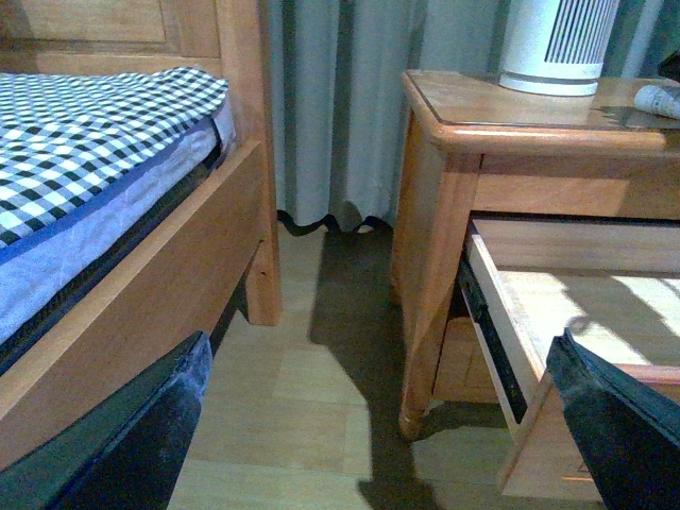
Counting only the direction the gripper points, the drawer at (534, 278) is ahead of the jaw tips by 28.7 cm.
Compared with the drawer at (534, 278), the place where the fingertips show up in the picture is lower.
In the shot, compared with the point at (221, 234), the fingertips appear lower.
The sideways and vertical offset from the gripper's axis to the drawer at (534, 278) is 19.1 cm right and 16.2 cm down.
